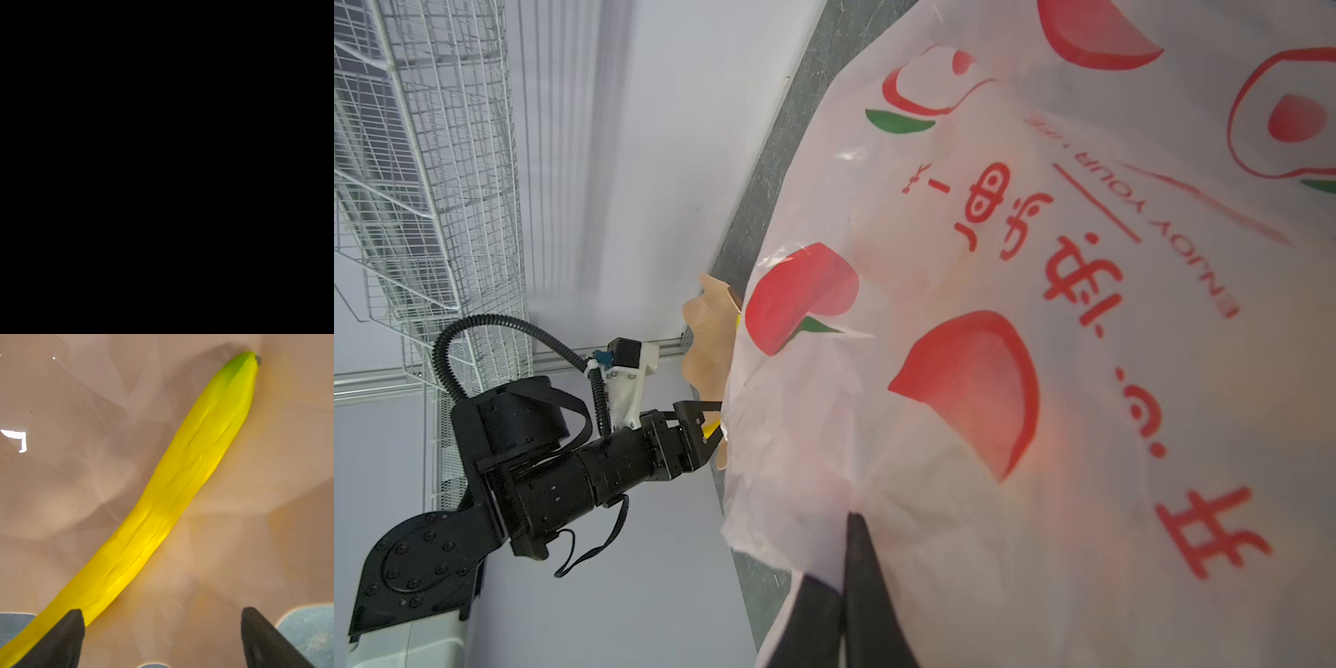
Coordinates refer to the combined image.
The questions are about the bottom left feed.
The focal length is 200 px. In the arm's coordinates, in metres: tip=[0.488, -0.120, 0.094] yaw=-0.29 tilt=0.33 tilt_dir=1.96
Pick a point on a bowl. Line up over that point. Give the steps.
Bowl: pixel (300, 533)
Spot straight below the gripper: (172, 558)
Error right in the picture ≈ 0.073 m
Error up in the picture ≈ 0.035 m
Picture right, in the arm's axes = (cos(yaw), sin(yaw)) = (cos(-0.29), sin(-0.29)) = (0.958, -0.286)
Picture up, in the arm's axes = (-sin(yaw), cos(yaw)) = (0.286, 0.958)
Move = error right × picture right + error up × picture up = 0.073 × (0.958, -0.286) + 0.035 × (0.286, 0.958) = (0.080, 0.013) m
New position = tip + move = (0.488, -0.120) + (0.080, 0.013) = (0.568, -0.107) m
Length of the move = √(0.080² + 0.013²) = 0.081 m
Lined up to begin with (within 0.02 m)? 0.081 ≥ 0.02, so no
